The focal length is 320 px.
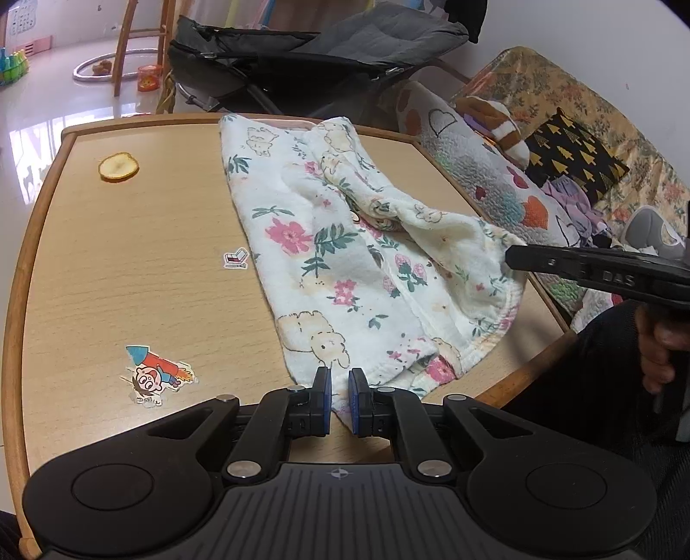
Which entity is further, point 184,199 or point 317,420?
point 184,199

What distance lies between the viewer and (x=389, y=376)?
173mm

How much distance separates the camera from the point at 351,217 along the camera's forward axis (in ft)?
0.778

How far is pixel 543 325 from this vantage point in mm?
293

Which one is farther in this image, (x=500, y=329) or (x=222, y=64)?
(x=222, y=64)

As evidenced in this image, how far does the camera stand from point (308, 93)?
67.8cm

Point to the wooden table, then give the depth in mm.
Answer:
(130,259), 165 mm

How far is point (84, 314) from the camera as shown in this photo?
0.439ft

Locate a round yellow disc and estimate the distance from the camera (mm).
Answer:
(119, 167), 205 mm

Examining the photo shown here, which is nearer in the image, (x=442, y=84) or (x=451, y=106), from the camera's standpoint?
(x=451, y=106)

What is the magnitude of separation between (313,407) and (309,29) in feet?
9.526

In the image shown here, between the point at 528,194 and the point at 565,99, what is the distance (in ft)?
2.458

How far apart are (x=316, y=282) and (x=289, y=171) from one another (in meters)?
0.112

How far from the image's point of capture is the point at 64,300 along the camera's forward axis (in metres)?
0.132

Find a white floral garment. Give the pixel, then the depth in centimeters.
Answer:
[328,241], 21.2 centimeters

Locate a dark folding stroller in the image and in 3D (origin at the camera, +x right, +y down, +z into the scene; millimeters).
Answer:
[324, 56], at (-41, -569, 606)

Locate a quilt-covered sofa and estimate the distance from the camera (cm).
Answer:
(496,164), 85.0 cm

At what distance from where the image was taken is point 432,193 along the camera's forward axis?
35.3 cm

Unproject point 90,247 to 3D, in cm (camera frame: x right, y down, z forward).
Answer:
(-15.7, -3.3, 15.8)

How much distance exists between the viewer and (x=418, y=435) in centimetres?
7.6

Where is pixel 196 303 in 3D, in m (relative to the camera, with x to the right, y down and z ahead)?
(-0.079, 0.002, 0.165)

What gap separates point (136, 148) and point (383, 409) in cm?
29.4
